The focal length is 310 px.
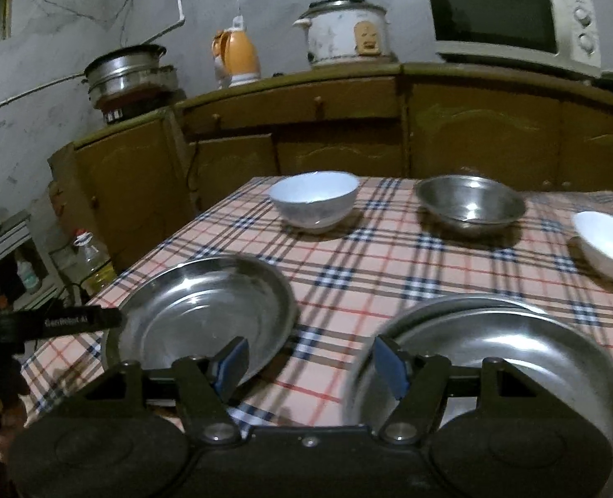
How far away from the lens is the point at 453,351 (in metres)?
0.23

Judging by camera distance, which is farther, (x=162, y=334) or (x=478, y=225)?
(x=478, y=225)

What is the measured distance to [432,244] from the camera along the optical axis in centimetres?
37.7

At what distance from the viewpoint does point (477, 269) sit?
321mm

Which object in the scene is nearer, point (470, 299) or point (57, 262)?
point (470, 299)

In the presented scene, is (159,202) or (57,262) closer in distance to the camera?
(159,202)

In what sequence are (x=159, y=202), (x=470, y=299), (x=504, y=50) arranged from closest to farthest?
1. (x=470, y=299)
2. (x=504, y=50)
3. (x=159, y=202)

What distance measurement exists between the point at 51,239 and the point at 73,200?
627 millimetres

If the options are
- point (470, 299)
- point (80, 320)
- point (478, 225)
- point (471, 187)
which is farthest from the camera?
point (471, 187)

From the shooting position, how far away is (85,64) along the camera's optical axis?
4.572ft

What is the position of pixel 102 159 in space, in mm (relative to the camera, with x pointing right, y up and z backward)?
(-736, 336, -912)

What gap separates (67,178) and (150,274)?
1.13 meters

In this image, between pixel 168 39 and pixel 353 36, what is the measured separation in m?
1.21

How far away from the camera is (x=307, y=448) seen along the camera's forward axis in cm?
5.0

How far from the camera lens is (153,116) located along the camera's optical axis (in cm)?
91.6

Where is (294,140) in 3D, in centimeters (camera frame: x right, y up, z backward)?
(-3.2, 30.1, -82.3)

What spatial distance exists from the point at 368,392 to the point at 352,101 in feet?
2.18

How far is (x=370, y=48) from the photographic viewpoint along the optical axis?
0.75 meters

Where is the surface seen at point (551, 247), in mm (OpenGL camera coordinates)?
(338, 8, -332)

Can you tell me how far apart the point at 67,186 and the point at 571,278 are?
5.536 ft

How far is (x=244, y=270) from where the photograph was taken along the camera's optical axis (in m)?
0.35

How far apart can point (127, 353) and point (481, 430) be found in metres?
0.32

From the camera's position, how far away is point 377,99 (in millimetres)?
648
